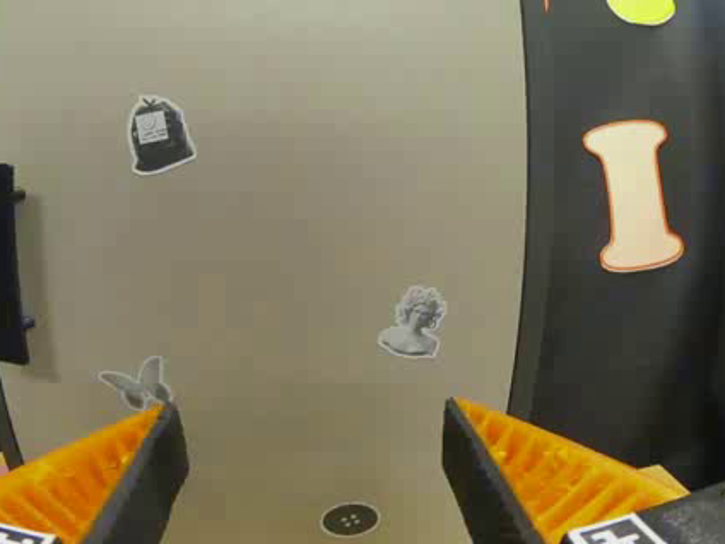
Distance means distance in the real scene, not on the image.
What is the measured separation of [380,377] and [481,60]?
23.0cm

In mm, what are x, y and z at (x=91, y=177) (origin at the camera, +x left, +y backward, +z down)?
(169, -307, -62)

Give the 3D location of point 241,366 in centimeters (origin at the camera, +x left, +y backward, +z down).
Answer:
(7.5, -34.2, 7.1)

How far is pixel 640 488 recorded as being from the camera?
3.95 inches

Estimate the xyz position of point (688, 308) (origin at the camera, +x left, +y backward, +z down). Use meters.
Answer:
(-0.577, -0.856, 0.104)

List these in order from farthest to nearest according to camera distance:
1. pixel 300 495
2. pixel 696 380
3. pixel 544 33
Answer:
pixel 696 380
pixel 300 495
pixel 544 33

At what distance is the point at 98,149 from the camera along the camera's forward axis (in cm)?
30.3

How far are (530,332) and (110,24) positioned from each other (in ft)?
1.150

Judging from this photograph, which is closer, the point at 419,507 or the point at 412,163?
the point at 412,163

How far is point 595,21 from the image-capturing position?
91.2 cm

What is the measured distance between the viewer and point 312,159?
1.018ft

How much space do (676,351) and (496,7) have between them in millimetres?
841

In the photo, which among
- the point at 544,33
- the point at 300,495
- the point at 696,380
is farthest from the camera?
the point at 696,380

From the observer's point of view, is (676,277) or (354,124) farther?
(676,277)

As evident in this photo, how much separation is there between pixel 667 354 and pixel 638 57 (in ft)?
2.131

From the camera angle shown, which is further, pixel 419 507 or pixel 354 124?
pixel 419 507

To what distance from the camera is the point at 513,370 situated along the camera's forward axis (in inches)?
13.80

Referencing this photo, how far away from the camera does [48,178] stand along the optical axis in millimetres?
306

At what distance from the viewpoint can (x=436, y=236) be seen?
1.066 ft

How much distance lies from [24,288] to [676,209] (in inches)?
38.80

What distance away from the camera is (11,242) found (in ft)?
0.966

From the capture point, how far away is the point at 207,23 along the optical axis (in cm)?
28.7

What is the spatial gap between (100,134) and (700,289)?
0.940 meters
